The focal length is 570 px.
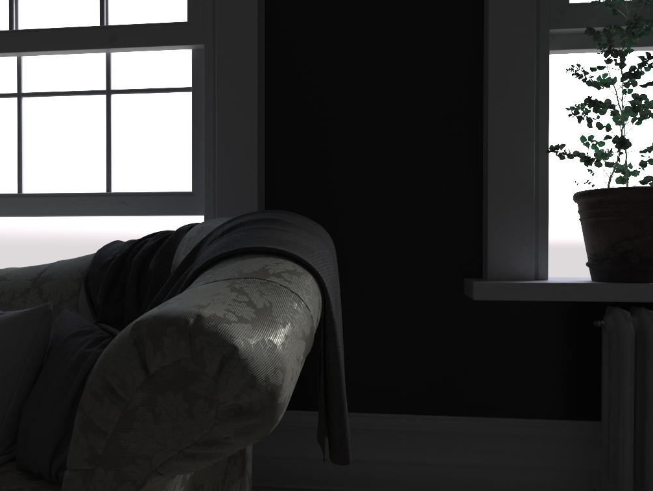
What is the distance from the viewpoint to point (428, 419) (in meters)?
2.43

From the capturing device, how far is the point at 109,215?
2.56m

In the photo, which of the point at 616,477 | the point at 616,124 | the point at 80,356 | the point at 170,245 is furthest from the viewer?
the point at 616,124

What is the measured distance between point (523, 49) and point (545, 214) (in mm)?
649

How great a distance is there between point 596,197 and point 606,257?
226mm

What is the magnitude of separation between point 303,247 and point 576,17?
1721 mm

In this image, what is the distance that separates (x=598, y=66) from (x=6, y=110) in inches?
99.8

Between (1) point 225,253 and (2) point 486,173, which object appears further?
(2) point 486,173

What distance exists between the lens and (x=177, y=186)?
255 centimetres

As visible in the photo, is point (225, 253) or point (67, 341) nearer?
point (225, 253)

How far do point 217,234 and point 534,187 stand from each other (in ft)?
4.57

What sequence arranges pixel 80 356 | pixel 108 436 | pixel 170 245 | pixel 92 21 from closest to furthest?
pixel 108 436, pixel 80 356, pixel 170 245, pixel 92 21

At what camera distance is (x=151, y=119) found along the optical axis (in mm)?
2568

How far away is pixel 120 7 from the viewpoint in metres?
2.53

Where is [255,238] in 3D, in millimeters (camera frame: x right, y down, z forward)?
(-155, -16, 1251)

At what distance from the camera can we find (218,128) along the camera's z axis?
2416 mm

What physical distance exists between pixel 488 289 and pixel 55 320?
4.94 feet

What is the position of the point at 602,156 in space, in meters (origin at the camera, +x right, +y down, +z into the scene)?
(1.03, -0.33, 2.15)

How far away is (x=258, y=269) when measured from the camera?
3.56ft

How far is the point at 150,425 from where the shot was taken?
32.8 inches

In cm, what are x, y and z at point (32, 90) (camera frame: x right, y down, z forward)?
(-134, -70, 264)

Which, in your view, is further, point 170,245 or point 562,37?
point 562,37

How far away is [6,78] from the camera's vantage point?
2.65 m
